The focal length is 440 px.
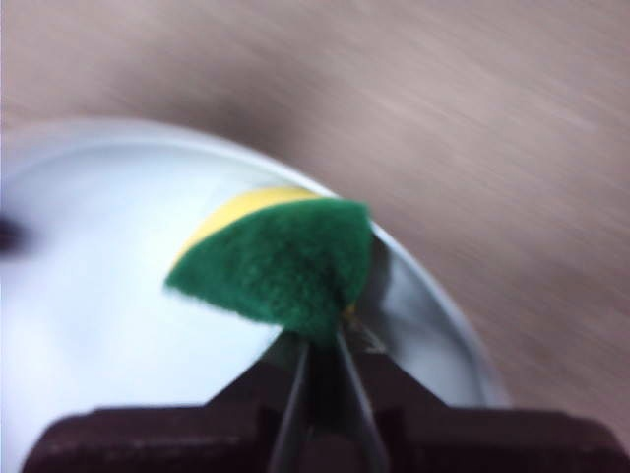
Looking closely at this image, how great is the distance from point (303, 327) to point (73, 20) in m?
0.392

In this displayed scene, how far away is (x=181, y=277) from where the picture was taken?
0.420ft

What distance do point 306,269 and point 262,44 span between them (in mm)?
284

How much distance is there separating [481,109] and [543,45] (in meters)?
0.071

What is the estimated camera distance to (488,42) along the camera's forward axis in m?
0.332

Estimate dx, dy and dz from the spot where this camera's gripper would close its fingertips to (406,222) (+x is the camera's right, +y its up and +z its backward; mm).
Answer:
(56, 35, -162)

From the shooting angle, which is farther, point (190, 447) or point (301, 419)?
point (301, 419)

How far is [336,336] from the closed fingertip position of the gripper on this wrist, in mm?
22

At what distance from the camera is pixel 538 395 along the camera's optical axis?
10.13 inches

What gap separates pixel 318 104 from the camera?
0.325m

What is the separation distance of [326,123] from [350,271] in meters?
0.218

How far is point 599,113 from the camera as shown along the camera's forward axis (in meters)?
0.307

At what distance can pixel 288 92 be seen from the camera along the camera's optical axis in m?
0.331

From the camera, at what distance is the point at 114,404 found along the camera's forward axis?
0.210 meters

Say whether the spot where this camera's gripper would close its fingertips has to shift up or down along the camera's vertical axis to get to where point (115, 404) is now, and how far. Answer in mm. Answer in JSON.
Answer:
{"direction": "down", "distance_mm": 54}

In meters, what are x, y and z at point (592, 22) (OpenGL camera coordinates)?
(0.200, 0.158, -0.329)

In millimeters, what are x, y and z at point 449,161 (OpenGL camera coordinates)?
(87, 51, -307)

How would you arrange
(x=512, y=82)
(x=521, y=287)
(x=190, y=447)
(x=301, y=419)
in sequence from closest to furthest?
(x=190, y=447) < (x=301, y=419) < (x=521, y=287) < (x=512, y=82)

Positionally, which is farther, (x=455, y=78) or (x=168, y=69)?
(x=168, y=69)

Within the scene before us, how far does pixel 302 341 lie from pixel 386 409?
0.127 feet

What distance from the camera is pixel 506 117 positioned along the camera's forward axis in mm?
312

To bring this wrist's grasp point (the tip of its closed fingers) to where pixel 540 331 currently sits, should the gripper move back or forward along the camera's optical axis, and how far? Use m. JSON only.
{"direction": "forward", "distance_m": 0.135}

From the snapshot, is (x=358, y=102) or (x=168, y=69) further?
(x=168, y=69)

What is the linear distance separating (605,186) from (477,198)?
0.082 m

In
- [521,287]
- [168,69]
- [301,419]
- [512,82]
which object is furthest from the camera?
[168,69]

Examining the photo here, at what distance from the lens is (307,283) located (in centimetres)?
11.3

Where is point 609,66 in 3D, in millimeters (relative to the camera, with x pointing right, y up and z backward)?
(205, 121, -317)
